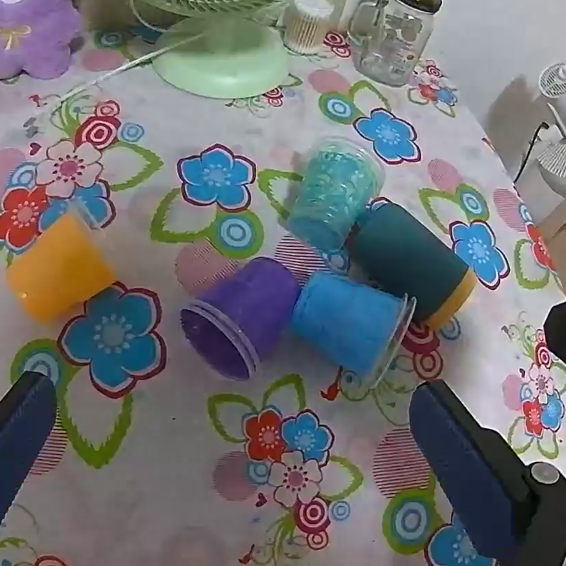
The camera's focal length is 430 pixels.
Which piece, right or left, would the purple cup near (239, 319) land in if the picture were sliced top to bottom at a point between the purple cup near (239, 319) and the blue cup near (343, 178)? left
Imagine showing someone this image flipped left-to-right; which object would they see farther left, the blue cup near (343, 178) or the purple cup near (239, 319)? the blue cup
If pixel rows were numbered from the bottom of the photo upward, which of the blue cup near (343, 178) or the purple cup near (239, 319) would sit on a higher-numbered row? the blue cup
